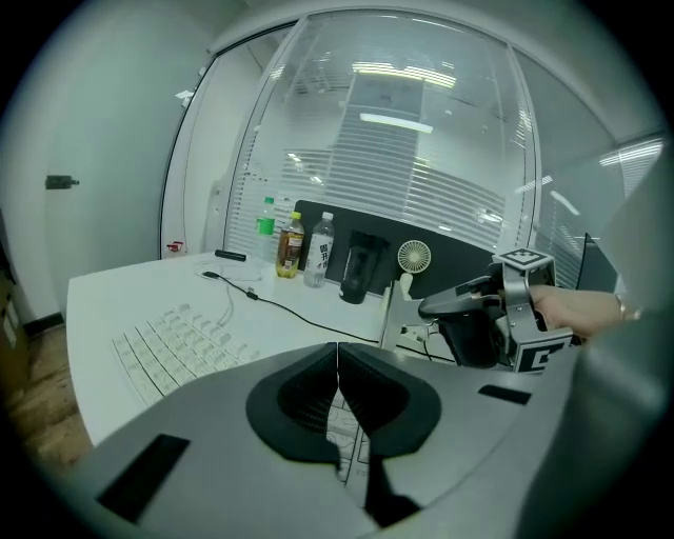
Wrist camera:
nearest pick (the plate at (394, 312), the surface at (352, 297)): The plate at (394, 312)
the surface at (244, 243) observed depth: 667 mm
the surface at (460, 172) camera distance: 429 mm
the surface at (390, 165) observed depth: 488 mm
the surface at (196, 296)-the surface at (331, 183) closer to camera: The surface at (196, 296)
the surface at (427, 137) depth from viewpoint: 435 mm
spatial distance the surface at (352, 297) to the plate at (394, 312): 205 mm
